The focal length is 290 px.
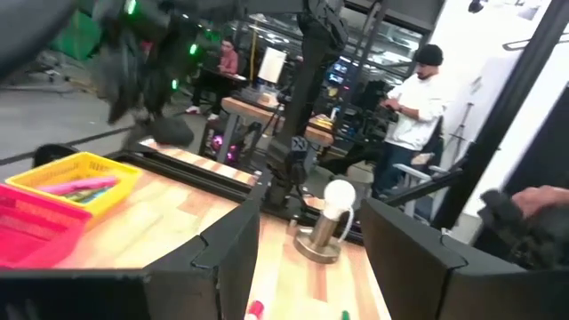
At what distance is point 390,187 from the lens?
2197mm

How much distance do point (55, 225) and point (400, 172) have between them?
6.964ft

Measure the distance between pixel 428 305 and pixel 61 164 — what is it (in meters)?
0.57

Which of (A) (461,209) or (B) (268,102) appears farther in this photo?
(B) (268,102)

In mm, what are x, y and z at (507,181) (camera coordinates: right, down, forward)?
(2036, 176, 2627)

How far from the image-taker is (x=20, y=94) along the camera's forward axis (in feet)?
9.86

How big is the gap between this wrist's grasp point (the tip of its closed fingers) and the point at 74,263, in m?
0.40

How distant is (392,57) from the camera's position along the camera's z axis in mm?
4128

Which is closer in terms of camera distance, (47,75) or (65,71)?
(47,75)

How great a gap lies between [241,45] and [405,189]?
3952 mm

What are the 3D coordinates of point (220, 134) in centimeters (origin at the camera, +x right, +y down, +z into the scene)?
(-56.1, -24.1, 247.5)

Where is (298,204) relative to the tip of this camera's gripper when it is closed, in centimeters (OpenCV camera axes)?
(1.8, 8.0, 56.5)

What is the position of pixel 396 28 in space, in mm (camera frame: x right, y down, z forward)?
(1563, -1907, 4074)

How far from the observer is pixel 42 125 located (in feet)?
8.37

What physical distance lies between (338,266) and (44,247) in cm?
44.8

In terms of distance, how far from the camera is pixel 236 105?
1.90 meters

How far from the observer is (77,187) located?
0.46 meters

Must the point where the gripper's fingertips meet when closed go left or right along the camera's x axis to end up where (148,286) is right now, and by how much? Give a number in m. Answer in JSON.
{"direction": "left", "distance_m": 0.027}

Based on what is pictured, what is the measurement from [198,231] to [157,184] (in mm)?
174

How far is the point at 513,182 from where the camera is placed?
2.53 meters

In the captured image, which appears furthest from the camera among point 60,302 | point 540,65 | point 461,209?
point 461,209

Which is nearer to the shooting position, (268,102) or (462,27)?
(268,102)

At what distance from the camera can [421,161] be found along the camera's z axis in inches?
84.79

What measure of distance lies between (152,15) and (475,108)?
163.17 inches

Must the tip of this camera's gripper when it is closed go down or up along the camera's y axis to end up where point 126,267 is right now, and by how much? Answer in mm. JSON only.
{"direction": "down", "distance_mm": 123}

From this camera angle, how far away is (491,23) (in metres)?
3.39

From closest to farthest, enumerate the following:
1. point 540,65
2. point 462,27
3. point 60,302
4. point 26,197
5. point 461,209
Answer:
point 60,302, point 26,197, point 540,65, point 461,209, point 462,27
